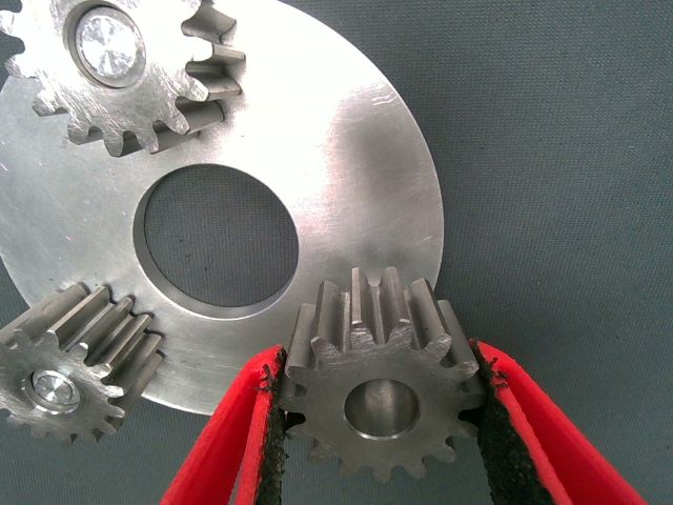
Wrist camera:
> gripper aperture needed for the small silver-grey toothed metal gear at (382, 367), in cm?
Maybe 3.9 cm.
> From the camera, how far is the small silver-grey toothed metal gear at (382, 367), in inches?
Depth: 3.1 in.
